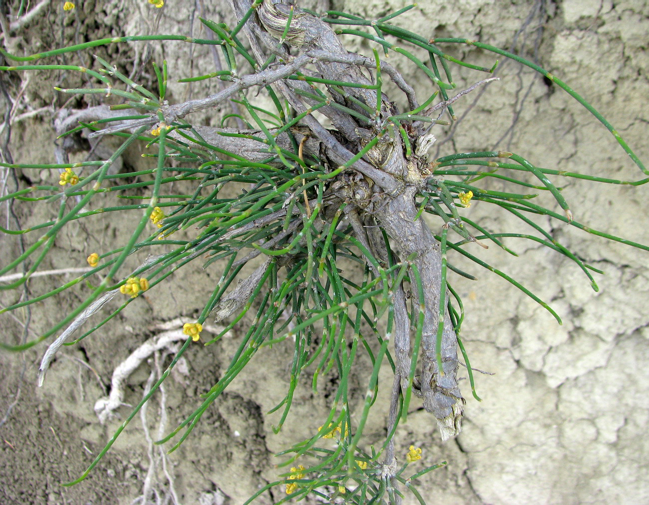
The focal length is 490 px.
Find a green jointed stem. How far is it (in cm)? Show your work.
Pixel: (441, 304)
Endpoints: (440, 374), (445, 227)
Size in the image = √((445 − 440)² + (374 − 227)²) = 147 px
True size ≈ 4.8 cm
Depth = focal length × true size / size in the image = 490 × 4.8 / 147 = 16.0 cm
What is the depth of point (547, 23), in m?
0.24
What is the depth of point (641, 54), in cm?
23.4
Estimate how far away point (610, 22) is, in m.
0.23
